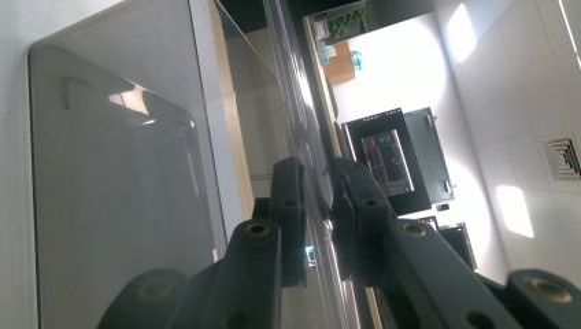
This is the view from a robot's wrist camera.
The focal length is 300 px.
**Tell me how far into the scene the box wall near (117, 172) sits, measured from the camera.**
19.9 centimeters

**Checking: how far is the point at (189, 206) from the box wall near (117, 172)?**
8.0 centimeters

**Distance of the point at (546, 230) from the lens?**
300.6 centimeters

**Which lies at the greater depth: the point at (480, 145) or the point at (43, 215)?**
the point at (480, 145)

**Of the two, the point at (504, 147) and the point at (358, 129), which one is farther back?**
the point at (504, 147)

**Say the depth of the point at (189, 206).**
26.7 centimeters

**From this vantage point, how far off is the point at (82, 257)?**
16.0 centimeters

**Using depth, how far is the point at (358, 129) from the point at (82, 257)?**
173.0 centimeters

